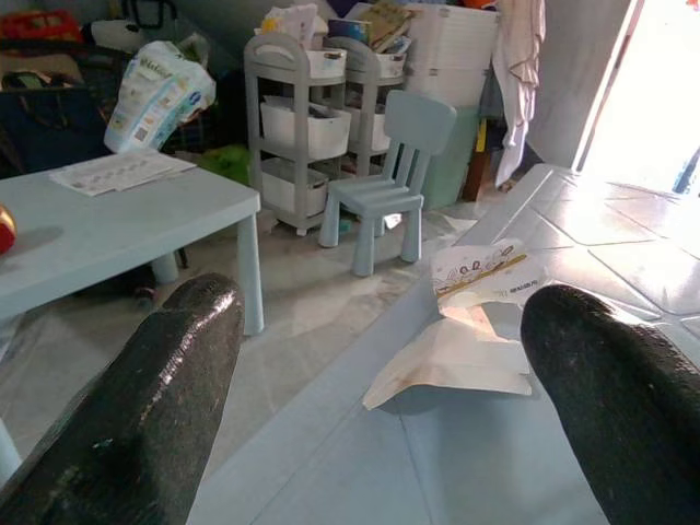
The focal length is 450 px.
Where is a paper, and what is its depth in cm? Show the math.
Location: (120, 172)
Endpoints: (63, 185), (175, 158)
Size in pixels = √((175 - 63)² + (185 - 158)²) = 115 px
Actual size ≈ 29.6 cm
Distance from the camera = focal length · actual size / size in pixels = 450 · 29.6 / 115 = 115.8 cm
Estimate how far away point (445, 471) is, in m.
0.189
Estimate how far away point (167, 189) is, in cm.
109.5
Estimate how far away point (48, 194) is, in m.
1.024
